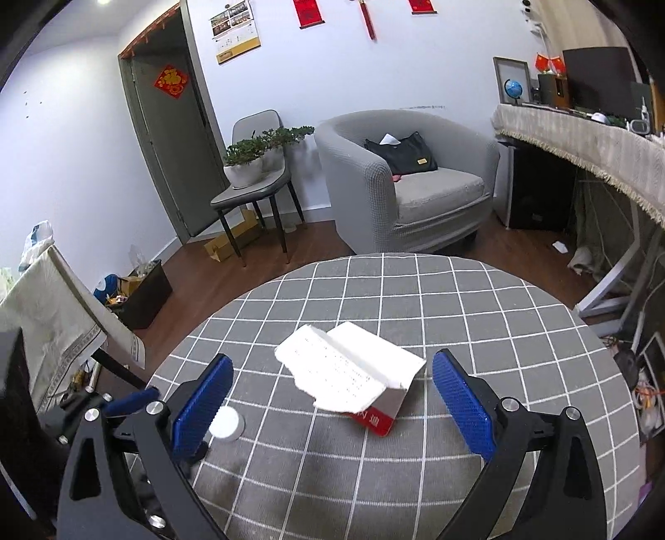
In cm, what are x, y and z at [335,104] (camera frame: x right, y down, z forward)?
(2.1, -100.0, 120.4)

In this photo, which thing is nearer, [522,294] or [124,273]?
[522,294]

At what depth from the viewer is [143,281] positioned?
1.206 m

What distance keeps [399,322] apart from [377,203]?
2.003 feet

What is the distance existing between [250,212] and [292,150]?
53.8 cm

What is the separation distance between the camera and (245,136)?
1.328 meters

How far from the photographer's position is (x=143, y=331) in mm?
1198

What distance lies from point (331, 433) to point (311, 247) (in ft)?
4.392

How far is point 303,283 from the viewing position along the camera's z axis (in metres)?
0.304

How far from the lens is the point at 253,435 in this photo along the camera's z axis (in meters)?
0.166

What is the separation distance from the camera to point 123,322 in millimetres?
1153

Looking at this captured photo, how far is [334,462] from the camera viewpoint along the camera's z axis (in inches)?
5.53

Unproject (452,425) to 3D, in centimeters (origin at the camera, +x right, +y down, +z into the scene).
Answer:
(8.3, 10.0, 14.0)

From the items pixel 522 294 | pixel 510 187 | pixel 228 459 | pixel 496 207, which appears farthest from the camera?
pixel 496 207

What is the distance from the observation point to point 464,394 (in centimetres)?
7.9

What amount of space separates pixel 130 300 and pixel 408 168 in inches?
63.78

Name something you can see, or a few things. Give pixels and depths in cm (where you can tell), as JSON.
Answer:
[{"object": "box", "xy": [353, 370], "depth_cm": 13.3}, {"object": "lid", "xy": [227, 424], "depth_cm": 16.6}, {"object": "black bag", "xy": [403, 156], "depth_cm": 110.3}, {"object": "long cluttered desk", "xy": [582, 137]}, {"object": "grey armchair", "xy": [407, 183], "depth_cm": 94.4}]

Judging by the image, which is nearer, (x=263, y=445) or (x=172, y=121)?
(x=263, y=445)
